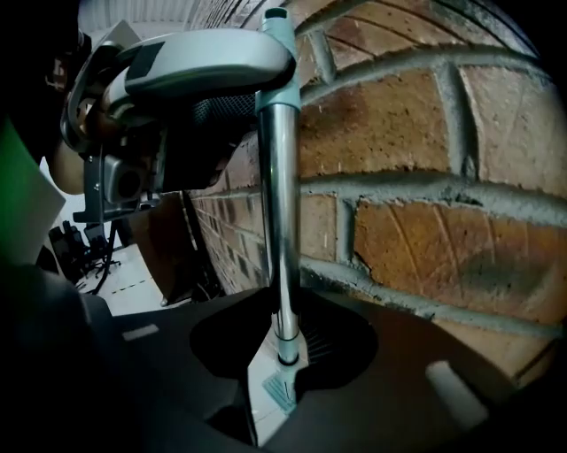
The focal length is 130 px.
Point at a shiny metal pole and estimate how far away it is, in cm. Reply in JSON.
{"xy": [278, 120], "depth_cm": 6.6}
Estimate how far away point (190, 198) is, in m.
1.039
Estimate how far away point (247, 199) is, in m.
0.164
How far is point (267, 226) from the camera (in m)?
0.090
